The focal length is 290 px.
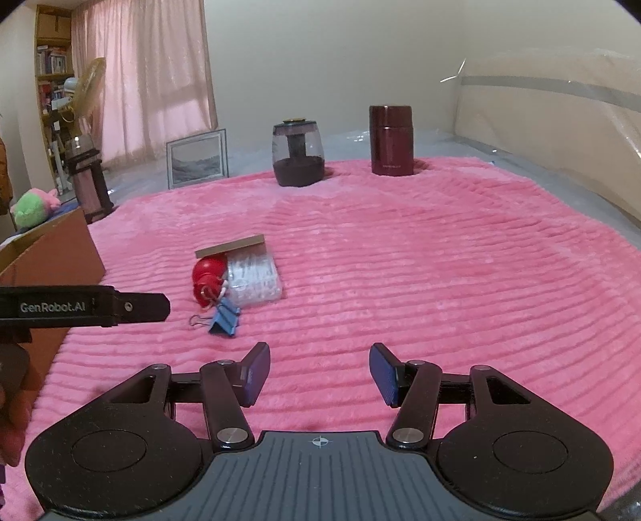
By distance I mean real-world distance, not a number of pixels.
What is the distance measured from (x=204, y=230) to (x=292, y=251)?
0.199 meters

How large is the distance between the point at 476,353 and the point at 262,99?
1422mm

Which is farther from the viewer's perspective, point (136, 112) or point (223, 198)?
point (136, 112)

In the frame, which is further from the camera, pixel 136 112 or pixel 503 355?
pixel 136 112

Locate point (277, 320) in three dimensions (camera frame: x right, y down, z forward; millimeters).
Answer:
(-39, 45, 300)

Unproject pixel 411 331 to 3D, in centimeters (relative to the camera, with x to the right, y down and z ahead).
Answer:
(9.0, 5.2, 27.1)

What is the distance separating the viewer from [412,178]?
65.1cm

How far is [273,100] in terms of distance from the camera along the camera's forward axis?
4.119 ft

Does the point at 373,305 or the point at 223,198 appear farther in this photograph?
the point at 223,198

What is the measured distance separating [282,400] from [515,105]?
4.287 ft

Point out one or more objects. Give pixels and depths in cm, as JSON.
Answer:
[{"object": "curtain", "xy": [160, 80], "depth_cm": 168.5}]

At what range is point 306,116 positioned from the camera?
131.0cm

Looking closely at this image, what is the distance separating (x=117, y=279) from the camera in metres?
0.410

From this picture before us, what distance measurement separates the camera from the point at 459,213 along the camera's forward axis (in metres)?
0.473

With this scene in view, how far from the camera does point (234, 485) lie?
4.3 centimetres

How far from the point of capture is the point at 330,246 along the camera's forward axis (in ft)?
1.361

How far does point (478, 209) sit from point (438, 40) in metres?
1.301

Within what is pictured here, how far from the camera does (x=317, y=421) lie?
0.666 feet
